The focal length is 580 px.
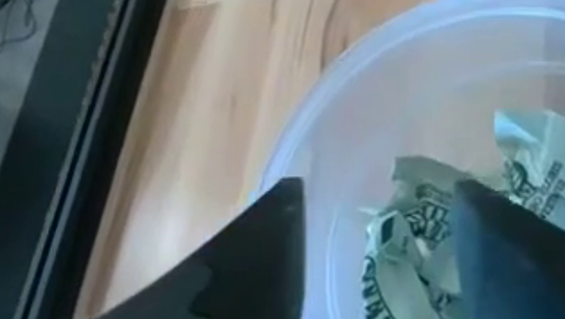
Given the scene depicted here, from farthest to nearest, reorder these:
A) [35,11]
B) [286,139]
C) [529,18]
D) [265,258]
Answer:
[35,11] > [286,139] > [529,18] > [265,258]

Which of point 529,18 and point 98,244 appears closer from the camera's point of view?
point 529,18

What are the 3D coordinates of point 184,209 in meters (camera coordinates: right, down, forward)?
(-0.046, 0.023, 0.285)

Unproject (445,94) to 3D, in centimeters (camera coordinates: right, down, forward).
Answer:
(3.9, -1.6, 13.6)

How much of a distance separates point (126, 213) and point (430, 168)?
0.204 m

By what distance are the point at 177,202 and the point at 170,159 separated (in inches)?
1.01

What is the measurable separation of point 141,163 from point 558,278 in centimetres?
27.3

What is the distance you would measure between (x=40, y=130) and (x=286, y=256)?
2.178m

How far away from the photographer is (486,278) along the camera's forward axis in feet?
0.286

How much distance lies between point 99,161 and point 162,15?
0.307 feet

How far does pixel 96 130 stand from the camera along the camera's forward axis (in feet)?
1.076

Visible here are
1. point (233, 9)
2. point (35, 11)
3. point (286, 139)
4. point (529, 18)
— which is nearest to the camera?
point (529, 18)

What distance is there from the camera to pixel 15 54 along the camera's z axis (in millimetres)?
2413

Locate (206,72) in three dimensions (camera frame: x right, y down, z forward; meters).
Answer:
(-0.040, -0.046, 0.307)

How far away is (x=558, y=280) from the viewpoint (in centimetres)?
6.7

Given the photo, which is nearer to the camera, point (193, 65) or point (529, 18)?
point (529, 18)

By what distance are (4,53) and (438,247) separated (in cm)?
266.5

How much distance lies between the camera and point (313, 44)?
10.45 inches

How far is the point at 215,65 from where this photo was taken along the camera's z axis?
0.999ft

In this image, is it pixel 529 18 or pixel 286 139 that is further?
pixel 286 139

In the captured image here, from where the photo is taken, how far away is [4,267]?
195.5 centimetres

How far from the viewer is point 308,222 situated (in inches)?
5.65

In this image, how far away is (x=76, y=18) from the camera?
7.202 feet
